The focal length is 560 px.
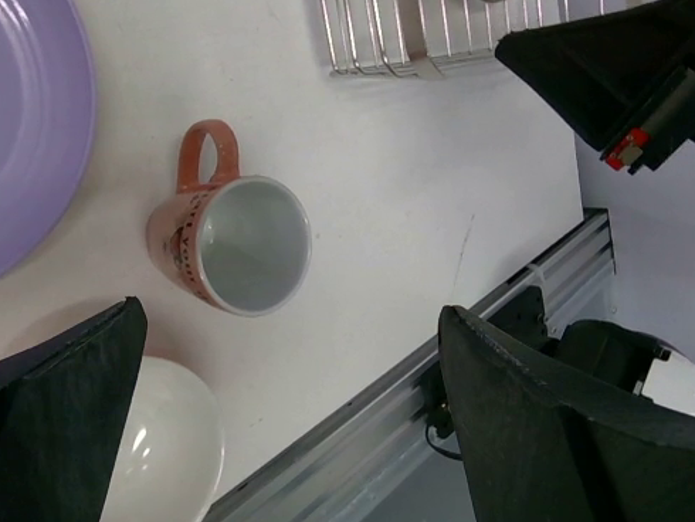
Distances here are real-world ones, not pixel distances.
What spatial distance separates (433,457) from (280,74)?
1.211 ft

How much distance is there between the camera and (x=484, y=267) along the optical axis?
56.1cm

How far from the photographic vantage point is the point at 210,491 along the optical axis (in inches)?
12.02

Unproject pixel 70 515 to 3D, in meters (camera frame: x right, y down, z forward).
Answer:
(-0.053, 0.048, 0.103)

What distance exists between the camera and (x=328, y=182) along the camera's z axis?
41.3 cm

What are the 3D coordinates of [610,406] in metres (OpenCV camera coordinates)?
(0.038, 0.021, 0.082)

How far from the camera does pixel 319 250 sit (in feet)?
1.357

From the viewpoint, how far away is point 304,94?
39.0 centimetres

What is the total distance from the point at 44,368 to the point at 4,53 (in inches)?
8.86

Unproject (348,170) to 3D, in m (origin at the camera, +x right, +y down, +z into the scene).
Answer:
(0.000, -0.069, 0.425)

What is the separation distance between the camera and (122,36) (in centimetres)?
30.0

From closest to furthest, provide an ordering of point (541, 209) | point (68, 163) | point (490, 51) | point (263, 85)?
point (68, 163) < point (263, 85) < point (490, 51) < point (541, 209)

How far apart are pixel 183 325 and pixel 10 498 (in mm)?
266

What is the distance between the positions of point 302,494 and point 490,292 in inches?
10.78

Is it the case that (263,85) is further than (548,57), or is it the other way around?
(263,85)

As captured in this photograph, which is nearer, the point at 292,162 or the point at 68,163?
the point at 68,163

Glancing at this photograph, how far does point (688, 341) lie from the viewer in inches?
28.92

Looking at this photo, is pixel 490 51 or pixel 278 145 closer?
pixel 278 145

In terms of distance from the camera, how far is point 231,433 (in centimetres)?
37.6

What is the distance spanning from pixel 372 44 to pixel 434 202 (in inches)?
5.76

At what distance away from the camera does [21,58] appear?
0.835ft

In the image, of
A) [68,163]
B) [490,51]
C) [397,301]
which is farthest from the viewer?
[490,51]

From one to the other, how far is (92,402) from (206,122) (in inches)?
7.58
